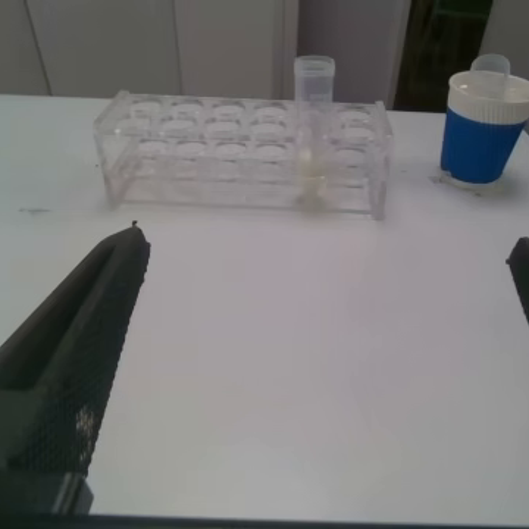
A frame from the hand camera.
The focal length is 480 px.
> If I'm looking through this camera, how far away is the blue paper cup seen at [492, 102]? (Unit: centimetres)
about 39.7 cm
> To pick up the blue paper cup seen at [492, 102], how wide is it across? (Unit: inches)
about 2.5 in
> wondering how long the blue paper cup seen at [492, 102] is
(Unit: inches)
about 3.8 in
